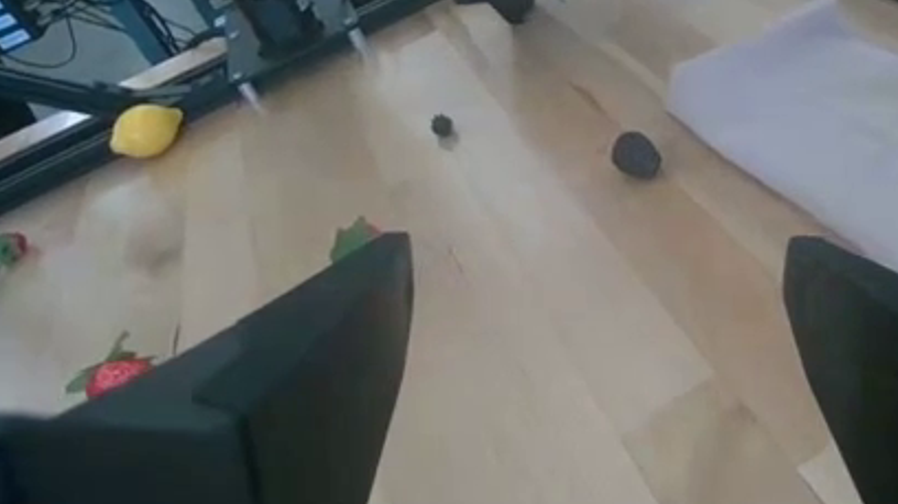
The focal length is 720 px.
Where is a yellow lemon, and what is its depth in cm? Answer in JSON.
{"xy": [144, 126], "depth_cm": 60.3}
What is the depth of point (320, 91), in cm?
62.2
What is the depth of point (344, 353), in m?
0.076
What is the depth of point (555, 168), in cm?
43.1
